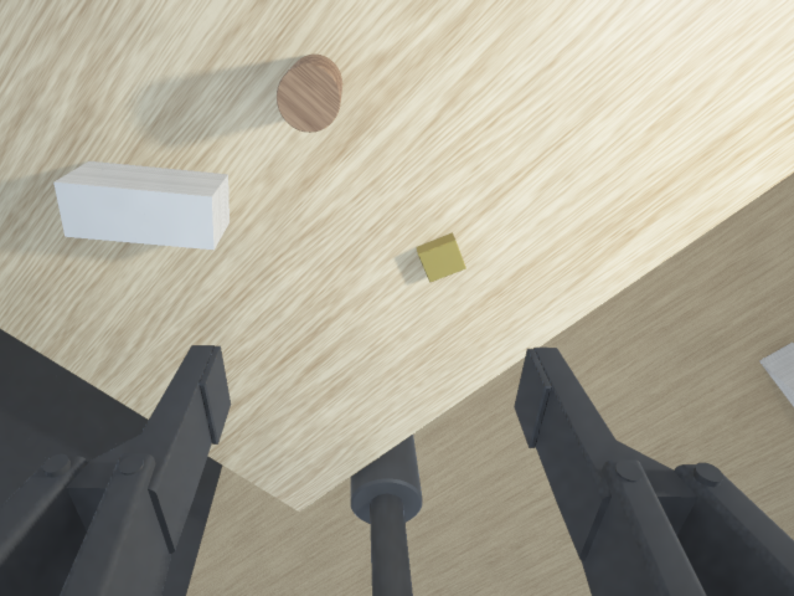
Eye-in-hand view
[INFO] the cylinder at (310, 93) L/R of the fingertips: left
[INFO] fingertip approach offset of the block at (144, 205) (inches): 9.9
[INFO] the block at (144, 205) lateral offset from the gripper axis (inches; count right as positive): -6.7
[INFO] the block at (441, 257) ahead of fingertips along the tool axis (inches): 11.6
